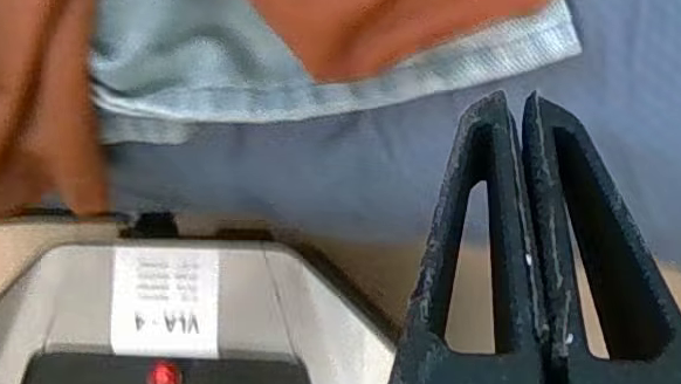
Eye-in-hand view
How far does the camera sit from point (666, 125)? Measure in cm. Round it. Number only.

34

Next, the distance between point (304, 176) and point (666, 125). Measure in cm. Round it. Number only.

19

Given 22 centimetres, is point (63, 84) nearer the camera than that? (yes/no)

no

